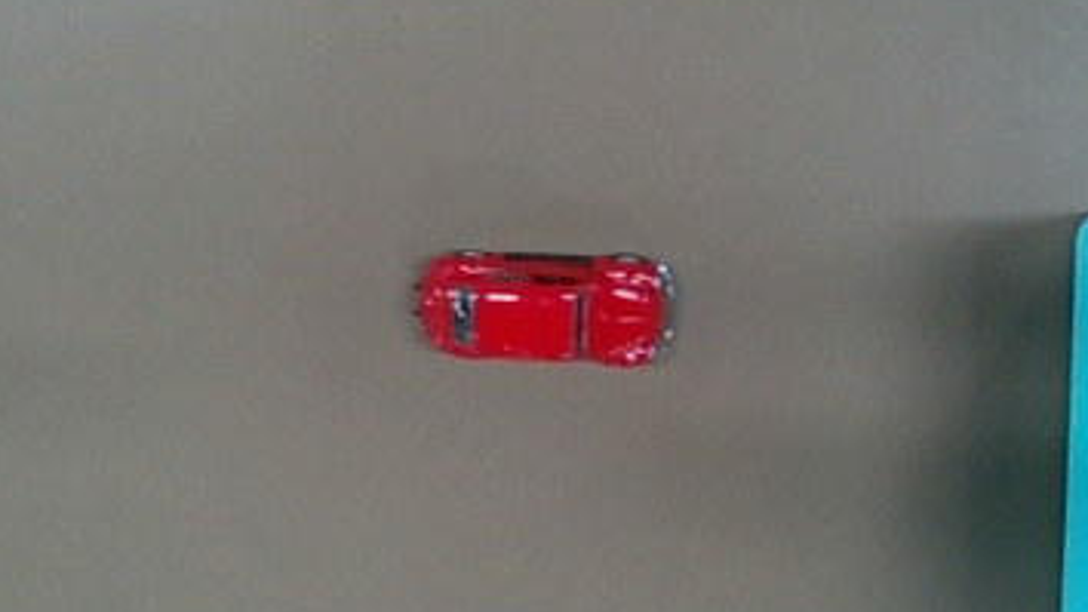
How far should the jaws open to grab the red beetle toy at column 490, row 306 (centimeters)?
4.7 cm wide.
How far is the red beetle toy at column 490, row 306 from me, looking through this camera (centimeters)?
It's 50.4 cm away.
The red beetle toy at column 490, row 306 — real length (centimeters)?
Around 10.9 cm, longest side.
